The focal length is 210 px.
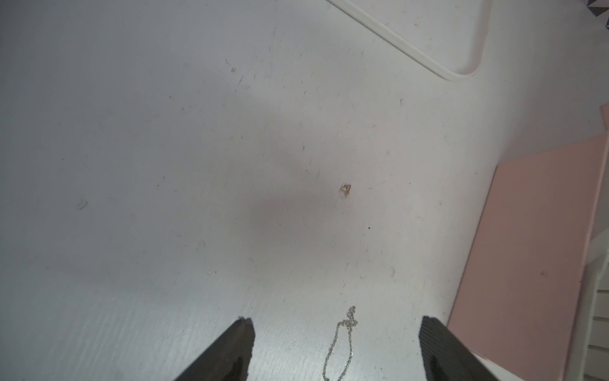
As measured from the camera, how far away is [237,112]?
156 millimetres

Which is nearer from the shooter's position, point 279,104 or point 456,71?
point 279,104

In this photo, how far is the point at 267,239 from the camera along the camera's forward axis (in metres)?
0.155

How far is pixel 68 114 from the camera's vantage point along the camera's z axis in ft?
0.423

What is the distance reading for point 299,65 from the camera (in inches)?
6.80

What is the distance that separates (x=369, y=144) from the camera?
7.27 inches

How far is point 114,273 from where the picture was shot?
129mm

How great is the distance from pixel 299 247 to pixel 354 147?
0.295ft

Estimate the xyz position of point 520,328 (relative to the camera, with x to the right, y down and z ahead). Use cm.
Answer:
(14.4, 8.5, 15.0)

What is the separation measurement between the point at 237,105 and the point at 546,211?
0.249 meters

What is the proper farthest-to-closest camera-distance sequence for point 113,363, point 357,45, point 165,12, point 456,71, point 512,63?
point 512,63 > point 456,71 > point 357,45 > point 165,12 > point 113,363

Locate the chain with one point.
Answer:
(349, 323)

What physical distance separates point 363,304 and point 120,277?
0.167 meters

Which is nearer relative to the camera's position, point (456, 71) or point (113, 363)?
point (113, 363)

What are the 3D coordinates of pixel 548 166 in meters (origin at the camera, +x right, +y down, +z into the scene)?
(0.195, -0.027, 0.179)

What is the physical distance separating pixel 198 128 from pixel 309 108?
0.274ft

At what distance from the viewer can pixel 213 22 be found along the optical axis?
157 millimetres

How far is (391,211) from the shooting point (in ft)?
0.610
